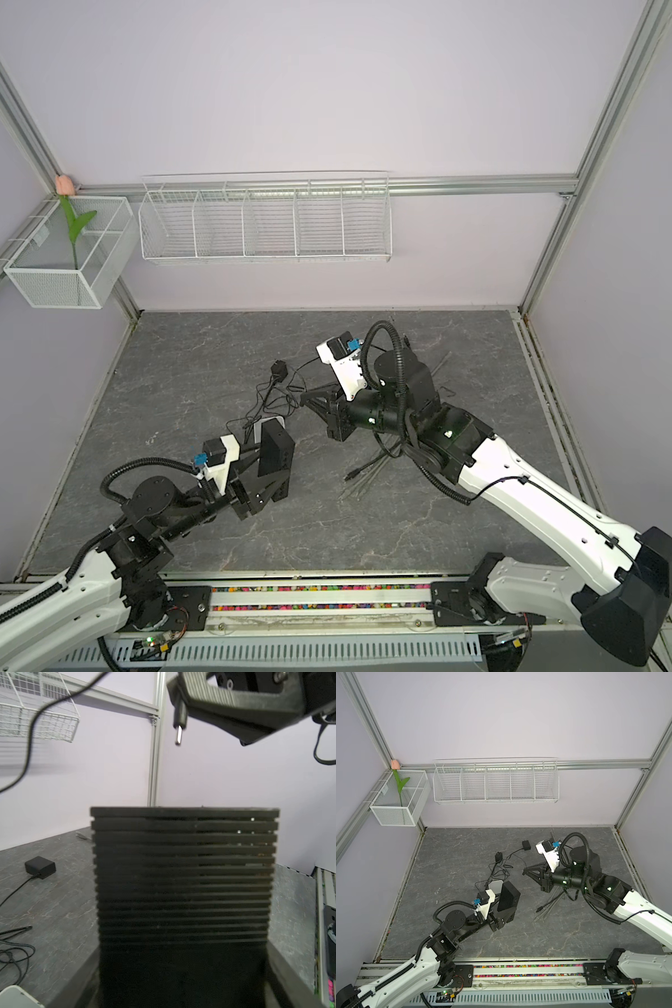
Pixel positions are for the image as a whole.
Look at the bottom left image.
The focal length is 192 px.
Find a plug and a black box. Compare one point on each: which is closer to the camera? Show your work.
Plug: pixel (179, 716), depth ≈ 11.1 cm
Black box: pixel (184, 878), depth ≈ 6.8 cm
Comparison: 6.8 < 11.1
Closer: black box
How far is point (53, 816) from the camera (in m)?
0.602
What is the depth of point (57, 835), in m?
0.589
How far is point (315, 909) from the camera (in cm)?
46.7
